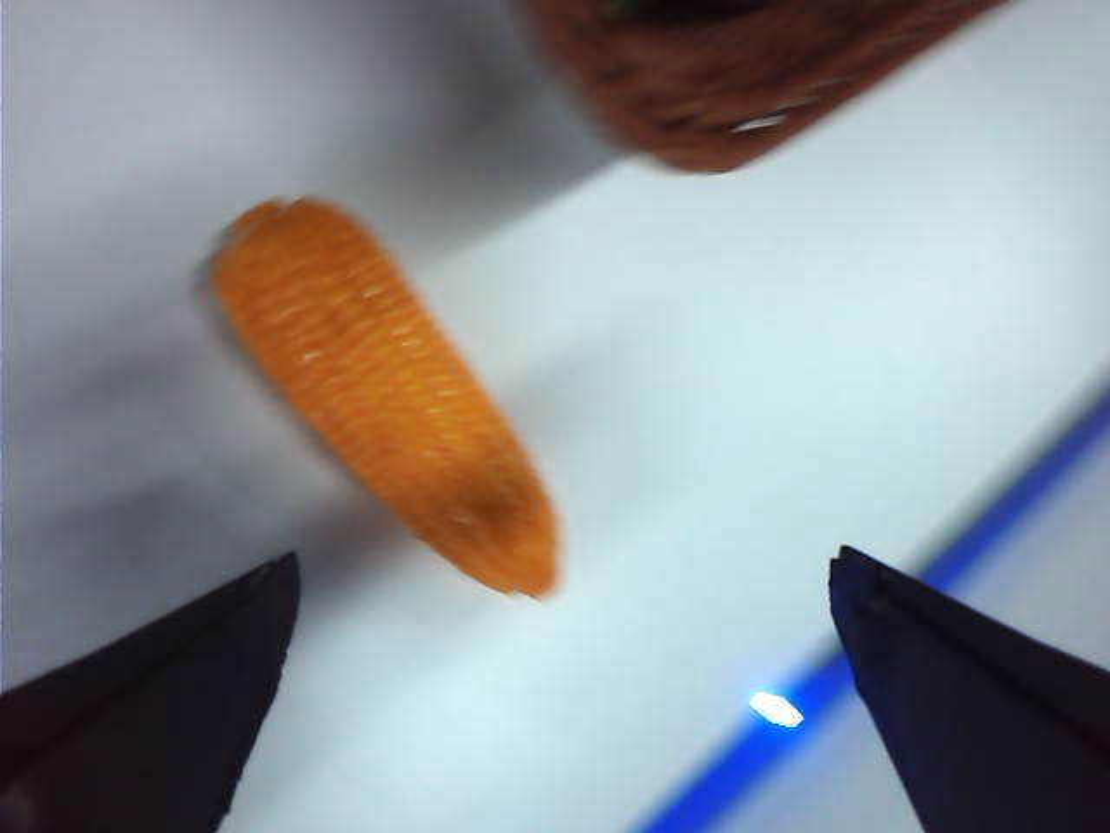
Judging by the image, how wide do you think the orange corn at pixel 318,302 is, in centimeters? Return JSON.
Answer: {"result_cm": 4.1}
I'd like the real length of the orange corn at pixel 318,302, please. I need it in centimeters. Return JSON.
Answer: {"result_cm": 12.6}
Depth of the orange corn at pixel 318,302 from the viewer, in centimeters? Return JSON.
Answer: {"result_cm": 20.1}
